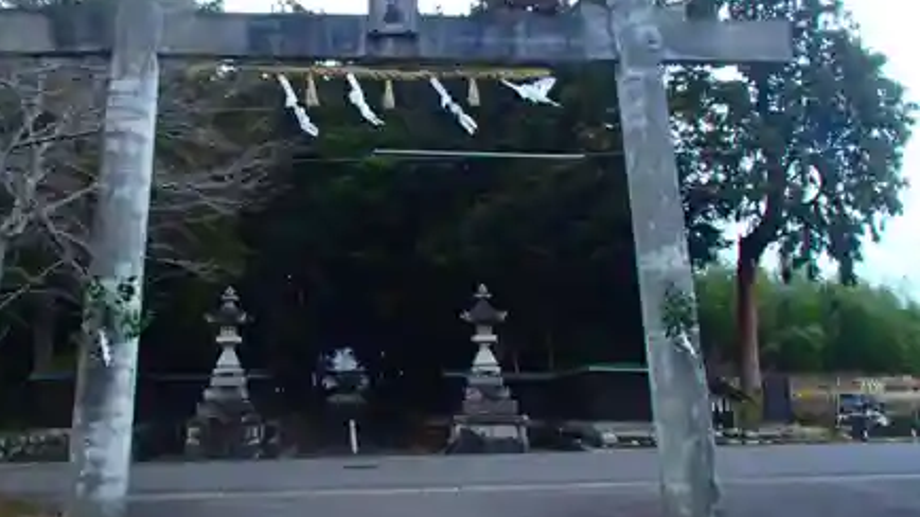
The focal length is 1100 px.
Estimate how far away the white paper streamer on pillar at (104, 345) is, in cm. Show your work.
Endpoints: (99, 328), (110, 365)
Actual span: about 28.7 cm
Span in pixels = sqrt((110 - 99)^2 + (365 - 328)^2) = 39 px
Depth = focal length * actual span / span in pixels = 1100 * 28.7 / 39 = 809.5 cm
